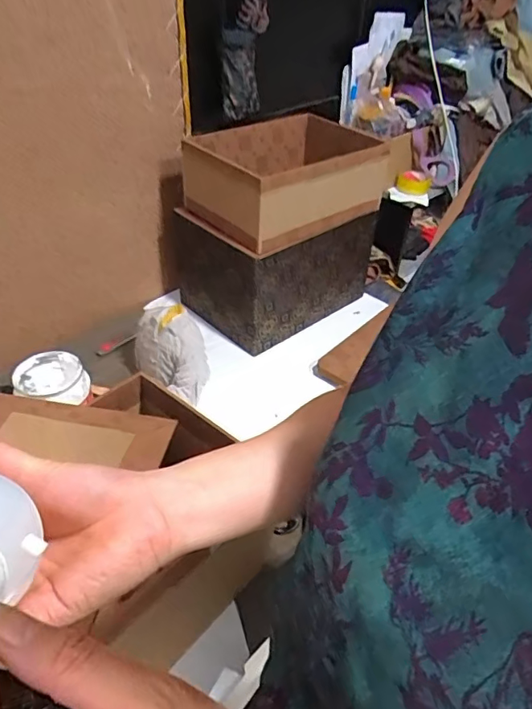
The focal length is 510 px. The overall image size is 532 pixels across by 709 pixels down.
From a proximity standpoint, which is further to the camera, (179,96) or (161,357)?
(179,96)

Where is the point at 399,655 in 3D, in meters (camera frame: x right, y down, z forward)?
(0.052, 0.116, 0.197)

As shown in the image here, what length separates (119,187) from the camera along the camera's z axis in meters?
1.078

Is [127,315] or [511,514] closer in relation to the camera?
[511,514]

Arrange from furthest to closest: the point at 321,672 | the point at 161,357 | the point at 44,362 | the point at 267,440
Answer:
the point at 161,357, the point at 44,362, the point at 267,440, the point at 321,672

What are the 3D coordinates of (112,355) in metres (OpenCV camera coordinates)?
(-0.313, 0.002, 1.047)

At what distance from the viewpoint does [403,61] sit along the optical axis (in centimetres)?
172.7

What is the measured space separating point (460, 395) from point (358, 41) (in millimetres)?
1791

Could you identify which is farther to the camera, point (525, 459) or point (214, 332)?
point (214, 332)

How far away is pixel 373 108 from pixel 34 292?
1.184 m

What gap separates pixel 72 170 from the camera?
981 mm

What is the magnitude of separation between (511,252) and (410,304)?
5.7cm

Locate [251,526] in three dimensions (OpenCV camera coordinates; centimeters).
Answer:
(-0.9, 10.9, 32.4)

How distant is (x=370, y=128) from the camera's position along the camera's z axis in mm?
1609

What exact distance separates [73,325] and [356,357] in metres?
0.638

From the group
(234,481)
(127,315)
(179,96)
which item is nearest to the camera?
(234,481)

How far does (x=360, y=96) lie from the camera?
163.9 centimetres

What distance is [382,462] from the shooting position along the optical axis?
0.781 ft

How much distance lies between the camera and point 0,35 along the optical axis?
0.724 metres

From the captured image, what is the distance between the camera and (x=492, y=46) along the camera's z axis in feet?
5.678

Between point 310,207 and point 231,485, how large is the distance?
75.2 centimetres

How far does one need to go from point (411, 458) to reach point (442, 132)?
1.776m

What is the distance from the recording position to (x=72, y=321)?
3.801 ft
